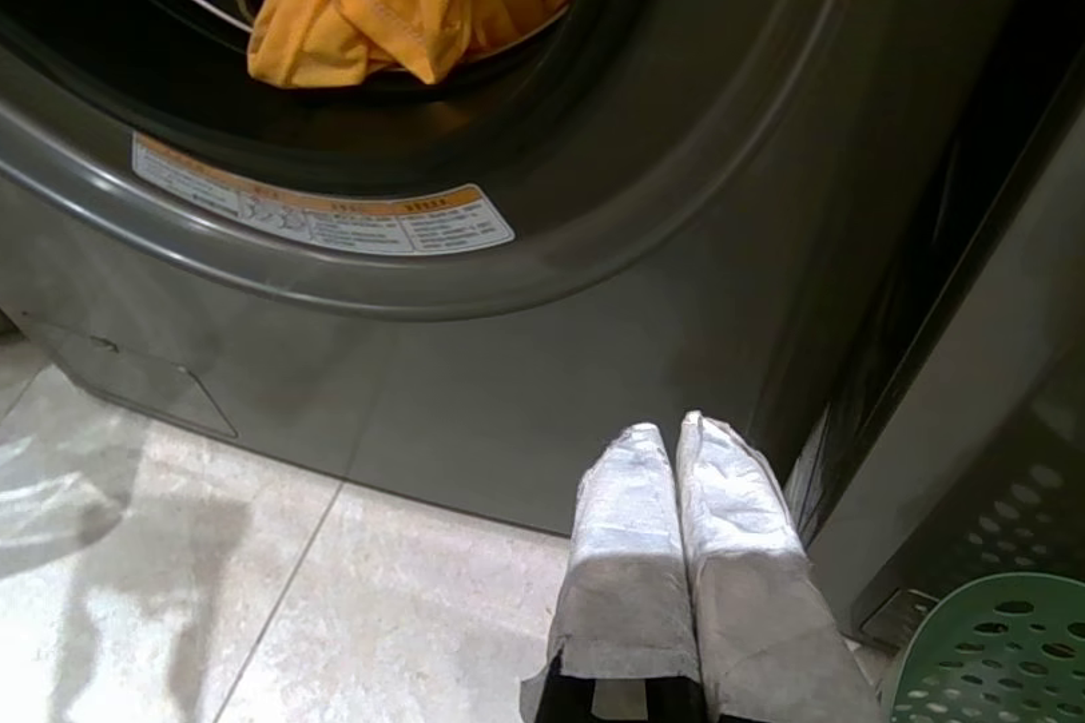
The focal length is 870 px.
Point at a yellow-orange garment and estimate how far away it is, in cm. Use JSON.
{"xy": [326, 40], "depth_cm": 49.2}
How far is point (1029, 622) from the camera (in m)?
0.483
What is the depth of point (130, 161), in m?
0.516
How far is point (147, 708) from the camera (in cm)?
70.2
